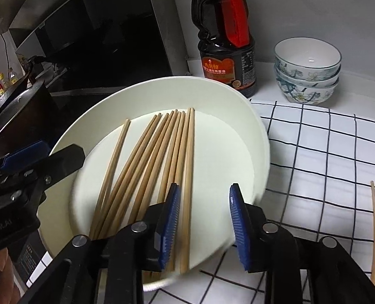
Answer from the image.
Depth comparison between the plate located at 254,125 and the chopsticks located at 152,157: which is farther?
I'd go with the chopsticks.

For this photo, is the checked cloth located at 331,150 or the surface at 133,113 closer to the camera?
Should be the checked cloth located at 331,150.

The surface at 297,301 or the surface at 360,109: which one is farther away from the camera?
The surface at 360,109, by depth.

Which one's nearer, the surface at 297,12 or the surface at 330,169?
The surface at 330,169, by the look of it.

